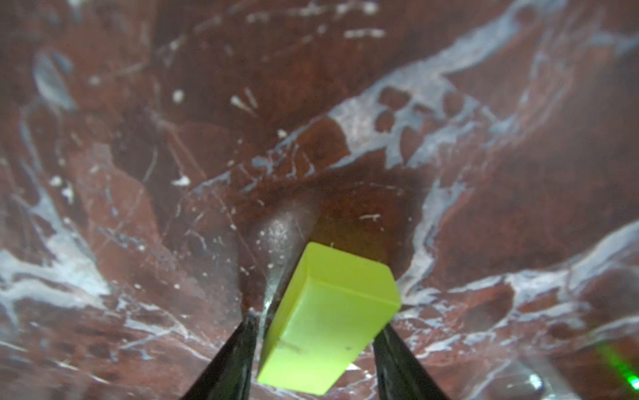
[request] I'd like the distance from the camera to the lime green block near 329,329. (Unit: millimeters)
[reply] 71 mm.
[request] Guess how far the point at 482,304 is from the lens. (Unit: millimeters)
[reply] 89 mm.
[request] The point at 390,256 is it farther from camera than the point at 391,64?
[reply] Yes.
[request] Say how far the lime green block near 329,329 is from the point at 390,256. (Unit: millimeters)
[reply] 30 mm.
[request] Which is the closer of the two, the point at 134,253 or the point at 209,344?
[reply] The point at 134,253.
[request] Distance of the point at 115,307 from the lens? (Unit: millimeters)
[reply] 91 mm.
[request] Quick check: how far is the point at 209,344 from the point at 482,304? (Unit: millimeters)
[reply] 118 mm.
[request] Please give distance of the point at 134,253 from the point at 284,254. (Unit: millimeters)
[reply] 51 mm.
